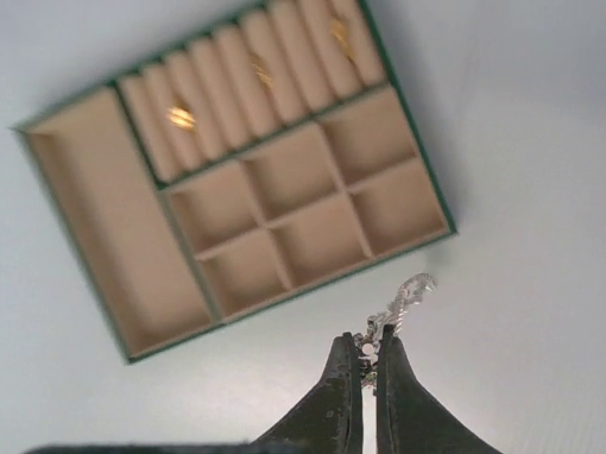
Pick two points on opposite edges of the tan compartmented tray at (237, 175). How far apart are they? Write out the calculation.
True span ≈ 21.1 cm
Opposite edges: (71, 233), (401, 100)
Span in pixels = sqrt((401 - 71)^2 + (233 - 100)^2) = 356 px
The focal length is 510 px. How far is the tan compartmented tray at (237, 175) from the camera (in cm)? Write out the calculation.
Distance = focal length * true span / span in pixels = 510 * 21.1 / 356 = 30.2 cm
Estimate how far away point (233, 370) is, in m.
0.328
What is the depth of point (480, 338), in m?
0.304
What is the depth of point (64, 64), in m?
0.306
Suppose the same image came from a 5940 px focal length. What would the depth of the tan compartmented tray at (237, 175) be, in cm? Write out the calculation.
Distance = focal length * true span / span in pixels = 5940 * 21.1 / 356 = 352.1 cm
